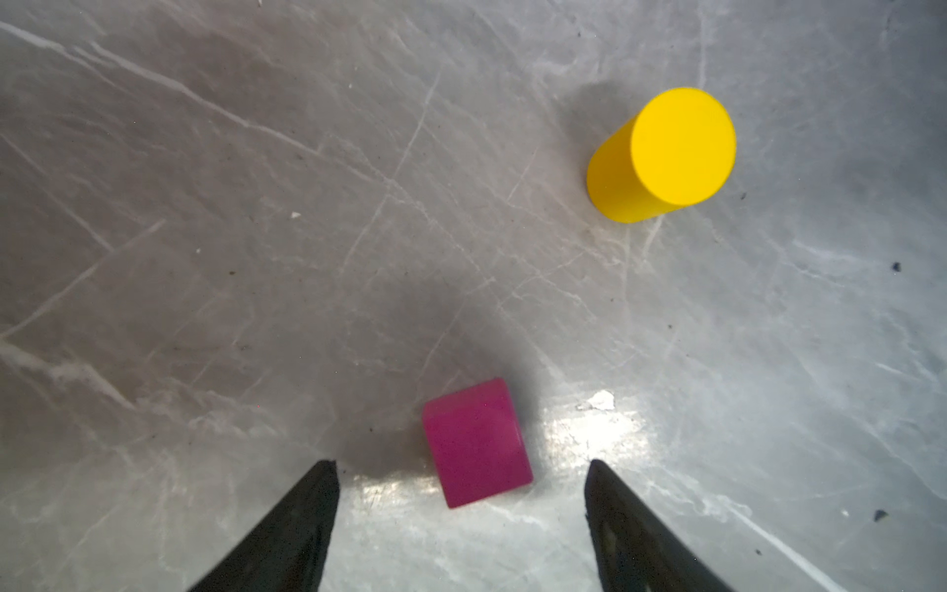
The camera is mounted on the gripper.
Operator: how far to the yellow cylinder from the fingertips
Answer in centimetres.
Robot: 10.2 cm.
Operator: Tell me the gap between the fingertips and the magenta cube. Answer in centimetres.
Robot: 1.5 cm.
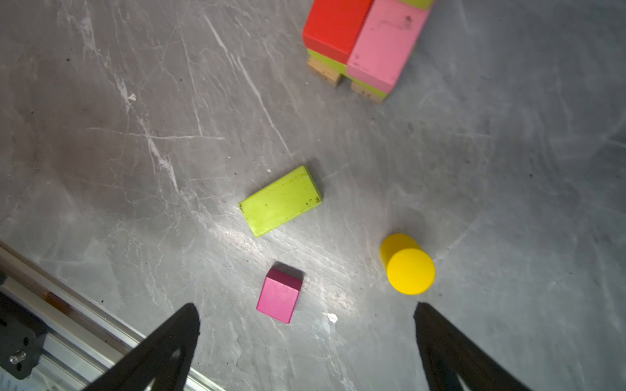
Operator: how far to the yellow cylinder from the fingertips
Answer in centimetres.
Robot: 8.3 cm.
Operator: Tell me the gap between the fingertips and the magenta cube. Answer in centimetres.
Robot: 9.0 cm.
